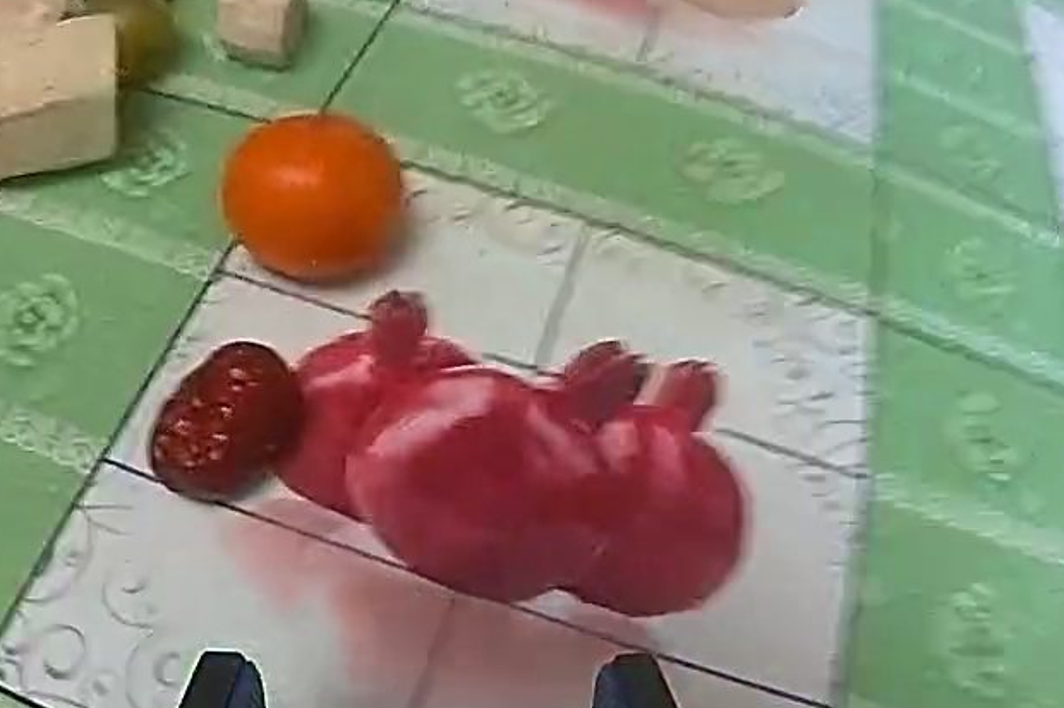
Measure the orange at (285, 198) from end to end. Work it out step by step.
Actual size ≈ 3.5 cm
Endpoints: (222, 198), (402, 198)
Size in pixels = 402 - 222 = 180 px
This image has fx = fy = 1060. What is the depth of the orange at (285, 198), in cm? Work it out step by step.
Depth = focal length × actual size / size in pixels = 1060 × 3.5 / 180 = 20.6 cm
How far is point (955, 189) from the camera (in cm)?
24.9
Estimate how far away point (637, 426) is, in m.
0.20
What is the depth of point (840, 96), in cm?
26.7
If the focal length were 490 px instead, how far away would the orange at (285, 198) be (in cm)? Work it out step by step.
Depth = focal length × actual size / size in pixels = 490 × 3.5 / 180 = 9.5 cm
